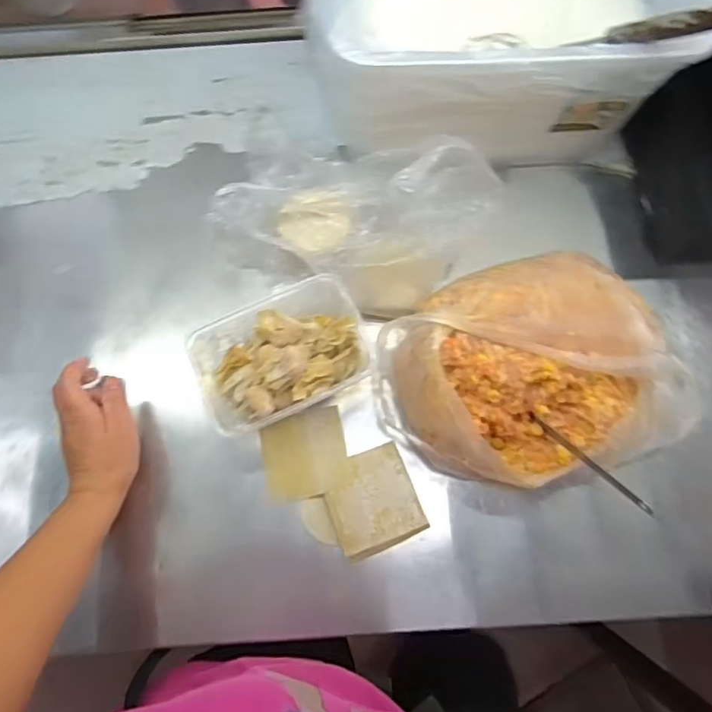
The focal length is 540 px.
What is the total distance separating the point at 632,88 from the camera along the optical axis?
0.512m

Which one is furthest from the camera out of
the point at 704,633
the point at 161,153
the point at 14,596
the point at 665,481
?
the point at 704,633

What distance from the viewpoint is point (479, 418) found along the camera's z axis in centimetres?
51.3

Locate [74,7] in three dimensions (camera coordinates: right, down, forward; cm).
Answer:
(-104.7, -129.6, 177.7)

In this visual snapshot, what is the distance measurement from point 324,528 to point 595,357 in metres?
0.292

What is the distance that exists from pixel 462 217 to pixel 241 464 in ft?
1.061

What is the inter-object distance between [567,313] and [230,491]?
0.363 metres

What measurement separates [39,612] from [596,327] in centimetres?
49.0

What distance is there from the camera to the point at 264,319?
534 millimetres

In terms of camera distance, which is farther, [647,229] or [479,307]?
[647,229]

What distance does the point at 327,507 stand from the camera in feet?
1.762

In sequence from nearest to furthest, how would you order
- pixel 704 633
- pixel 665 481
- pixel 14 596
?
pixel 14 596 < pixel 665 481 < pixel 704 633

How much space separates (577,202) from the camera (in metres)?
0.851

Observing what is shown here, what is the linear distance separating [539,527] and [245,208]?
0.444 meters

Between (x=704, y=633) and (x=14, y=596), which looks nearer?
(x=14, y=596)

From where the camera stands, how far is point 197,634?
0.529 m

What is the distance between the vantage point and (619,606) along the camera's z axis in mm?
581

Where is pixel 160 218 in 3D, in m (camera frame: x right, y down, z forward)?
(-0.231, -0.163, 0.606)

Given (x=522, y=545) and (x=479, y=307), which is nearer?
(x=479, y=307)

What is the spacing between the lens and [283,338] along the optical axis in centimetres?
53.4

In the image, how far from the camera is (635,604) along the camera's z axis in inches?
22.66

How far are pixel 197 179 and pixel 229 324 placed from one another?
0.207 meters

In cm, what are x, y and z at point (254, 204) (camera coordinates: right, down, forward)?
(-11.5, -17.2, 58.3)
